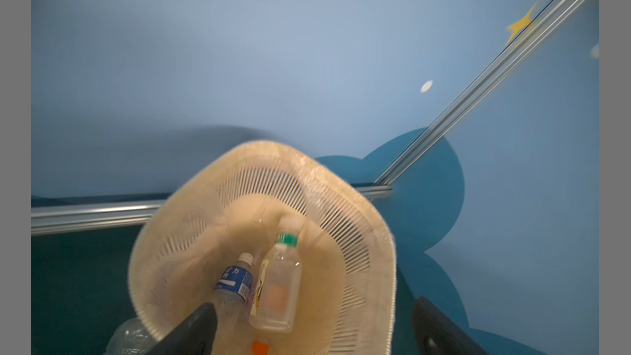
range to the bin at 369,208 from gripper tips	8.0 inches
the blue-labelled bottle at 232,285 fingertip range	9.6 inches
